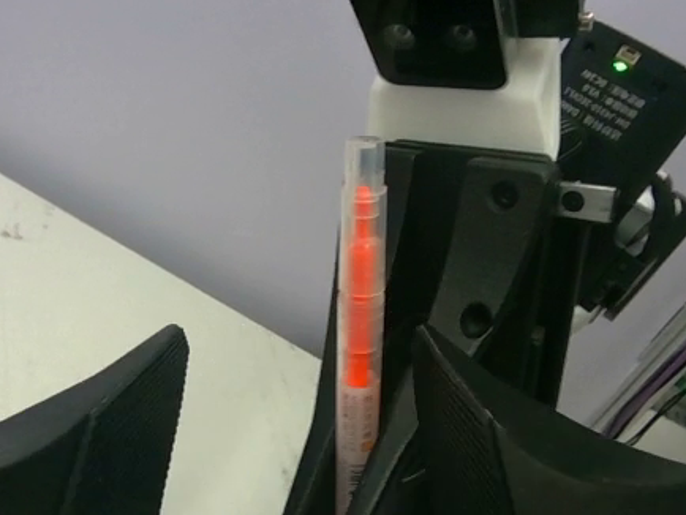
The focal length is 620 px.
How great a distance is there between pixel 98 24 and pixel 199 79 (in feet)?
0.47

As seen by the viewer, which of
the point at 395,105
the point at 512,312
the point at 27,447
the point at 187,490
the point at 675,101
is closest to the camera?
the point at 27,447

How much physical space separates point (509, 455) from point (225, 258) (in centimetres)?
76.8

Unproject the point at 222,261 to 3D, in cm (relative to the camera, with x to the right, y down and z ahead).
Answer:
(-16.3, 0.5, 82.6)

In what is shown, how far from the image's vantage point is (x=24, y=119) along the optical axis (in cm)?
81.9

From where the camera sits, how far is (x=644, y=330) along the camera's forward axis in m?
0.73

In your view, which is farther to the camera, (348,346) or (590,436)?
(348,346)

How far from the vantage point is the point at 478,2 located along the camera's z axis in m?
0.15

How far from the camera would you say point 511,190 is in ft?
0.52

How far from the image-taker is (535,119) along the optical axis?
0.17m

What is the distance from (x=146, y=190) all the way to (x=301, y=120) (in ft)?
0.78

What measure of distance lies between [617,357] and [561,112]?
1.982 feet

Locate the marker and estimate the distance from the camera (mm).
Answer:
(359,327), 145 mm

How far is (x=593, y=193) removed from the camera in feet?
0.55

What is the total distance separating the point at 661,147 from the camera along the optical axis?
0.22 metres

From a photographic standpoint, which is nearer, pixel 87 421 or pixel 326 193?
pixel 87 421

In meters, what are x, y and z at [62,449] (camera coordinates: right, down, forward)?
(-0.037, 0.025, 0.078)

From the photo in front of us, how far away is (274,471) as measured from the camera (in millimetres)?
614
